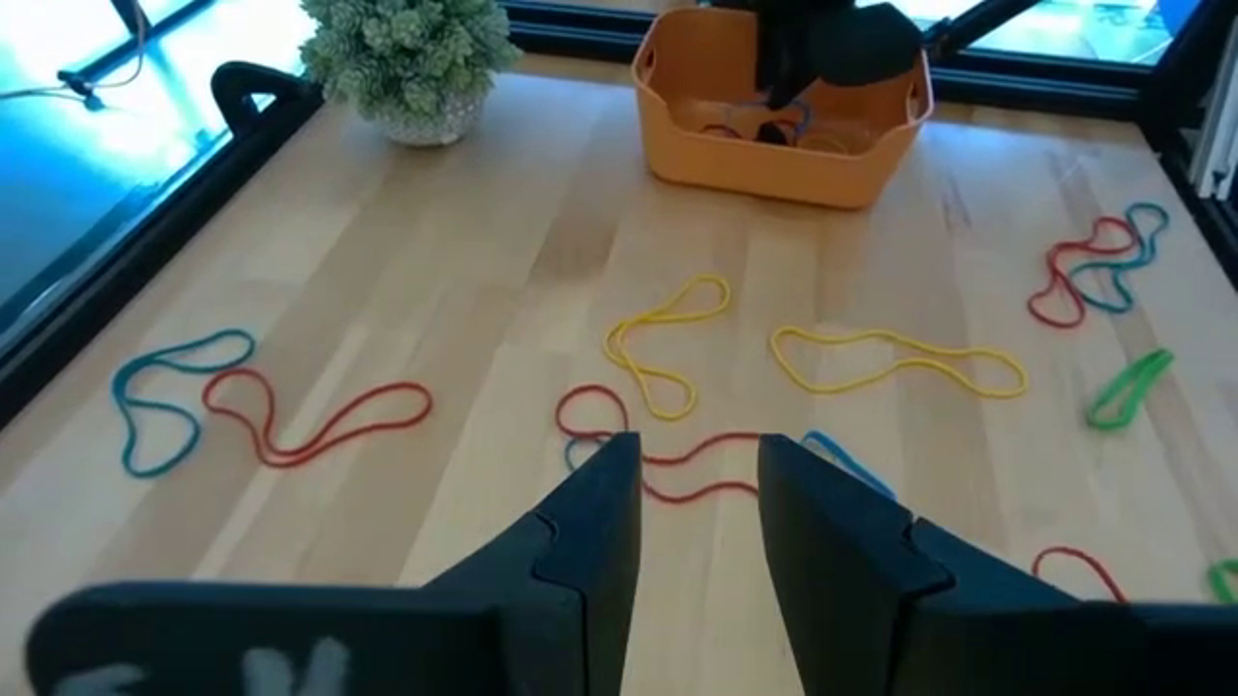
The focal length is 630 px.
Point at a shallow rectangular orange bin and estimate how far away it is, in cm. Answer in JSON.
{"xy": [693, 66], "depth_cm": 52.4}
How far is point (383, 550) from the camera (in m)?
0.296
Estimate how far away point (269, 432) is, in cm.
33.5
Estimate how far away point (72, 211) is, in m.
1.783
